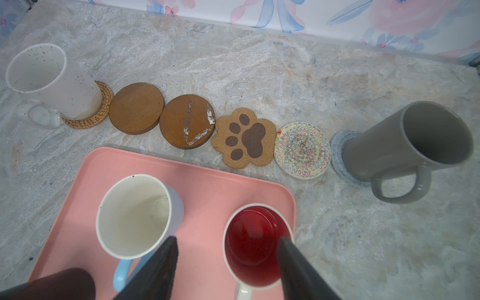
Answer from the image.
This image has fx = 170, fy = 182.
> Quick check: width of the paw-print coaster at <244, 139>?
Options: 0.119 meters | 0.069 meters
0.119 meters
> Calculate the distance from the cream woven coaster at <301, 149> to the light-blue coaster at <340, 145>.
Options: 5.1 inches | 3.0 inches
3.0 inches
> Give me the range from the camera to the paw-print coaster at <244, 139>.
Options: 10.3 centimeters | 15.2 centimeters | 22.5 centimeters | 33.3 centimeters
33.3 centimeters
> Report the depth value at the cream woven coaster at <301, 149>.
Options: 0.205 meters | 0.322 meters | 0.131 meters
0.322 meters
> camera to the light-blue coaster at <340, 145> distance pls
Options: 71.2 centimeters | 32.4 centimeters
32.4 centimeters
